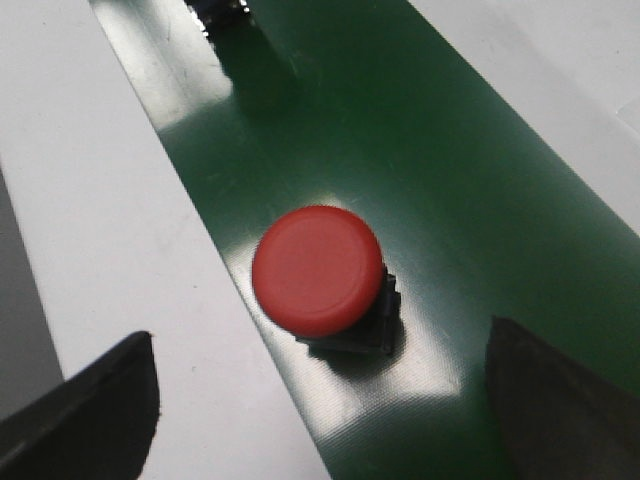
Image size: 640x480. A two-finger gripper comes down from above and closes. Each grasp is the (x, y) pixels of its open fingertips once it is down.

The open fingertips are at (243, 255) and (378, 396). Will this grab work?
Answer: Yes

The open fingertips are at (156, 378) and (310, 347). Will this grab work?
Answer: No

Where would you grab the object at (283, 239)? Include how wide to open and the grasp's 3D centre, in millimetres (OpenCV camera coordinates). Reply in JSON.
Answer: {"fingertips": [[259, 350], [408, 236]], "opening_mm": 59, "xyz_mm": [6, 20, 154]}

